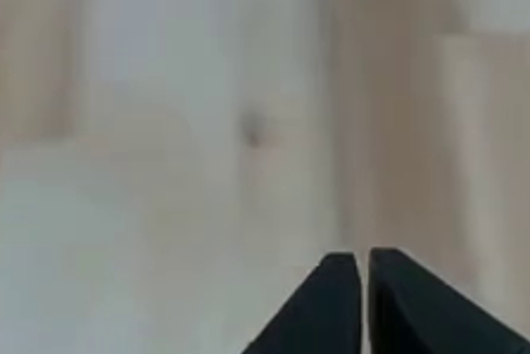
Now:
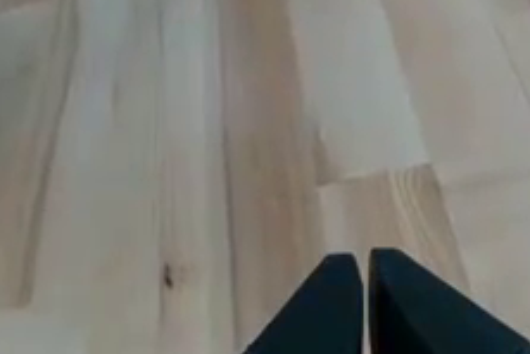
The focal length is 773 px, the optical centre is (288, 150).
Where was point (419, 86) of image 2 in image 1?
out of view
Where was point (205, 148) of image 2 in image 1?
out of view
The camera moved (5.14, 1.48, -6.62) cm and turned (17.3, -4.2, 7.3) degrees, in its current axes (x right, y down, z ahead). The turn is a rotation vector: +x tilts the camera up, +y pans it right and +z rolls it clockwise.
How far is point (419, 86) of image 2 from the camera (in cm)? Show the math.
Match in image 1: out of view, so can't triangulate
Estimated depth: about 32.1 cm
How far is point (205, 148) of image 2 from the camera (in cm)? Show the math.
Match in image 1: out of view, so can't triangulate
Estimated depth: about 32.0 cm
